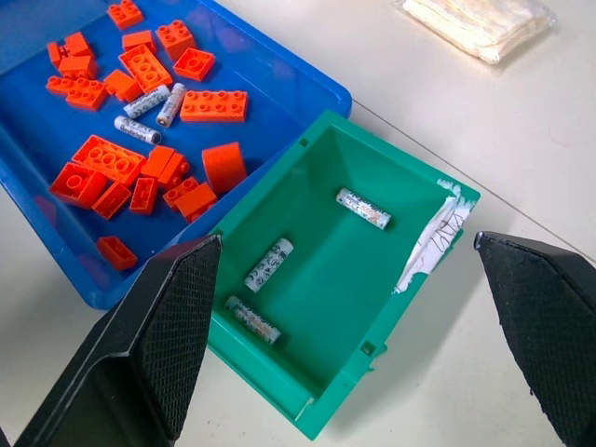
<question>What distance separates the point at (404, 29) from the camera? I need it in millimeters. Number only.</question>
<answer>418</answer>
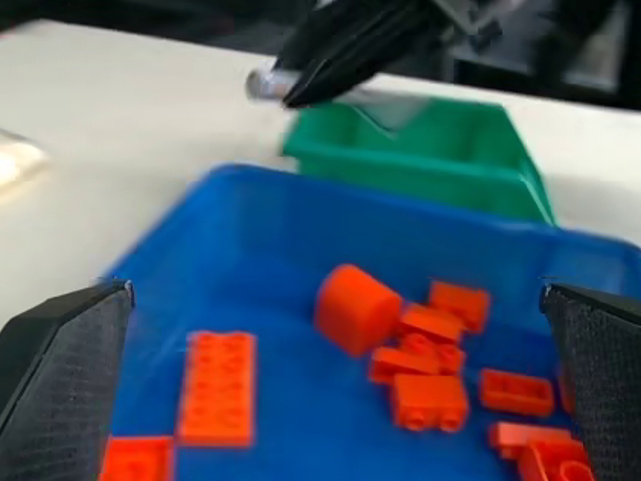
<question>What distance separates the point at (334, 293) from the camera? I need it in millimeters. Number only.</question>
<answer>295</answer>
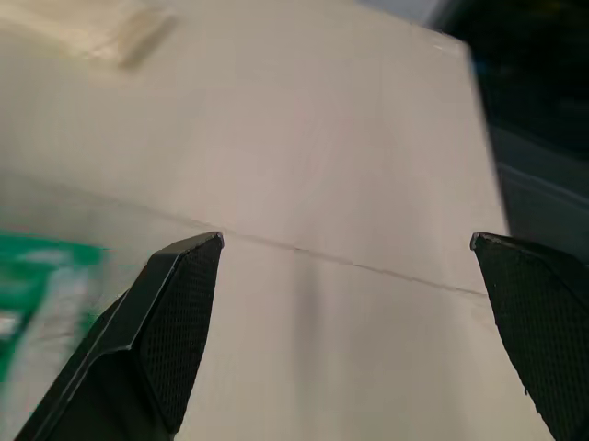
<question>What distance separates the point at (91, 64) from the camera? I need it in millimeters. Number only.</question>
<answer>299</answer>
